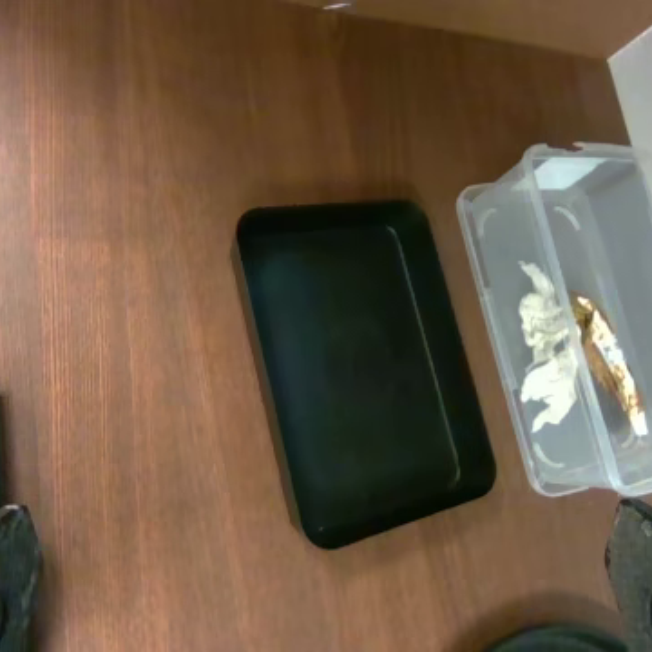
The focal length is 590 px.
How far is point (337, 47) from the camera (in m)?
0.59
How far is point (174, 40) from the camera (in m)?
0.52
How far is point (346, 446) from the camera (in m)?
0.49
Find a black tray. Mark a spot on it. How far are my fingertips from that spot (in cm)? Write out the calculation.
Where the fingertips would meet: at (324, 535), depth ≈ 9.5 cm
Black tray: at (370, 395), depth ≈ 51.3 cm
Forward = object depth − fingertip depth = 51.3 − 9.5 = 41.8 cm
Right of the fingertips ≈ 3.6 cm
Down from the fingertips ≈ 2.5 cm
Straight-line distance = √(forward² + right² + down²) = √(41.8² + 3.6² + 2.5²) = 42.0 cm
